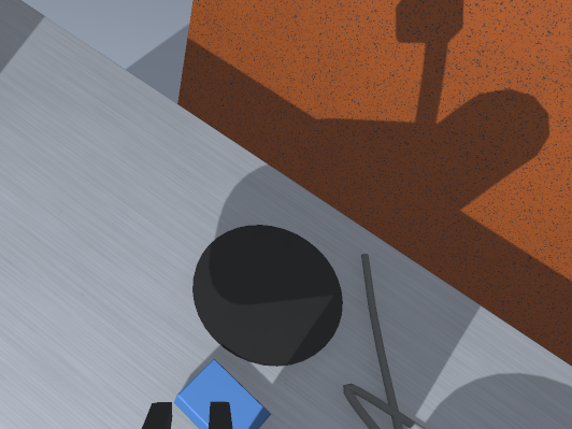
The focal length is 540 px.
You're looking through the wrist camera. How would you move to aim straight at the surface at (x=10, y=224) in metres?

left 0.130 m and up 0.023 m

Tell me whether the surface at (x=8, y=62) is left or right of the end effector.

left

How far ahead along the tool axis is the block at pixel (x=222, y=389) from the TCP in metres?

0.114 m

Is the coaster at pixel (x=267, y=295) left or right of the robot hand?

right

